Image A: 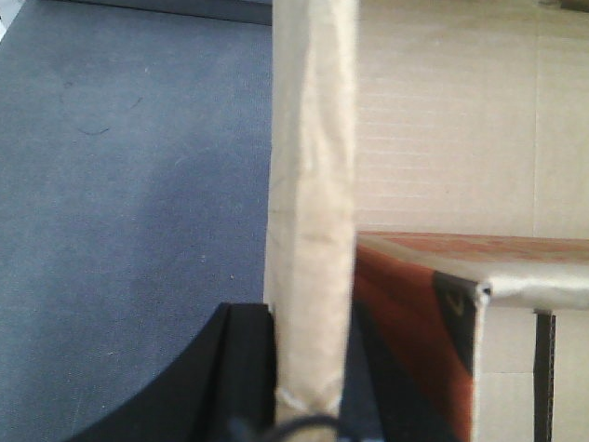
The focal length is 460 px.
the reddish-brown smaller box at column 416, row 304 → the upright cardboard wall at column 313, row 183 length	56 millimeters
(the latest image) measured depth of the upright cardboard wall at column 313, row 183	81 millimeters
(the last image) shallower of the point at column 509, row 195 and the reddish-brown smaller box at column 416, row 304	The reddish-brown smaller box at column 416, row 304
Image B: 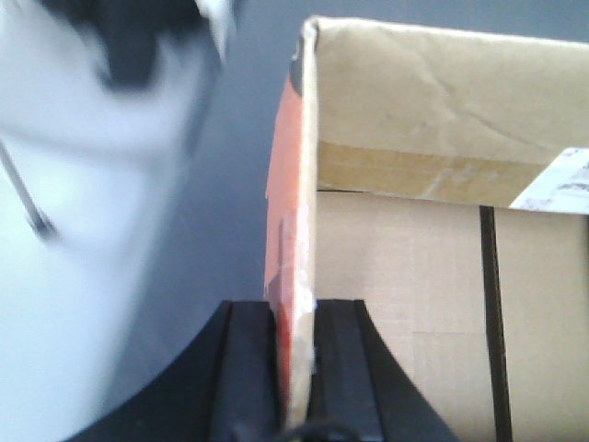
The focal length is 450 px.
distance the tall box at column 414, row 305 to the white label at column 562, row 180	108 millimeters
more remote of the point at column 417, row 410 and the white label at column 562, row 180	The white label at column 562, row 180
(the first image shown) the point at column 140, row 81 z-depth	669 millimeters
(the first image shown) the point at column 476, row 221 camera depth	276 millimeters
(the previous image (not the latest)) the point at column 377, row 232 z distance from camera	261 millimeters
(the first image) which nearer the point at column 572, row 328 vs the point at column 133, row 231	The point at column 572, row 328
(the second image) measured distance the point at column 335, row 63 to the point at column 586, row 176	144 millimeters
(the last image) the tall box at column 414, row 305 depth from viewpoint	278 millimeters
